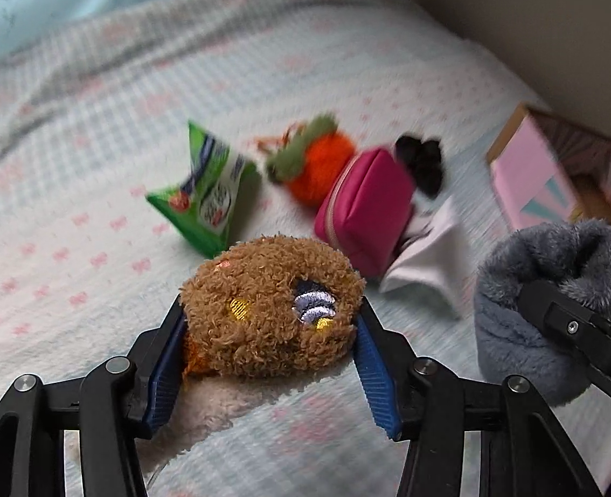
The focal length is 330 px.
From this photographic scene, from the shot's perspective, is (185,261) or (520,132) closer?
(185,261)

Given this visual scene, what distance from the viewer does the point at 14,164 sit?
0.834ft

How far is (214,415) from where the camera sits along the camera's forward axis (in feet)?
0.28

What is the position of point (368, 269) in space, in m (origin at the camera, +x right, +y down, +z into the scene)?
(0.051, 0.017, 0.266)

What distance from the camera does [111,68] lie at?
337 millimetres

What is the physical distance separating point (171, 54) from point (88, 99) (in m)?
0.13

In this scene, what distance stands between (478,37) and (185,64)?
84.1 centimetres

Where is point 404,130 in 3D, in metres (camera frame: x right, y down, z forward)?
(0.129, -0.147, 0.393)

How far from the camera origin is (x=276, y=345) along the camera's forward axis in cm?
8.5

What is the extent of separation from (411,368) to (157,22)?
1.691 ft

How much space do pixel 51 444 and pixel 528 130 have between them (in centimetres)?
45.2

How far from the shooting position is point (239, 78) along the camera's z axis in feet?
1.25

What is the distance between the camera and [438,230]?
267mm

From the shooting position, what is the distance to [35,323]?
7.75 inches

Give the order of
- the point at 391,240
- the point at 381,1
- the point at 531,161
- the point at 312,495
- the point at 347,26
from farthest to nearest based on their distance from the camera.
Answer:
the point at 381,1, the point at 347,26, the point at 531,161, the point at 391,240, the point at 312,495

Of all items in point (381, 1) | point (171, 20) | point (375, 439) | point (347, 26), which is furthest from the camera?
point (381, 1)

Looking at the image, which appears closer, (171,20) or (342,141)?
(342,141)

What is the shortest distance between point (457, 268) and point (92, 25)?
0.56 meters

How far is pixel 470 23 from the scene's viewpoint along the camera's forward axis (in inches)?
28.37

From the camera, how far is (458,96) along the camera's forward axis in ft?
1.53

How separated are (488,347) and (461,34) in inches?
39.05

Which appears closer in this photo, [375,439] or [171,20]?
[375,439]

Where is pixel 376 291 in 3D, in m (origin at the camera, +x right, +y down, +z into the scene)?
(0.061, 0.037, 0.283)
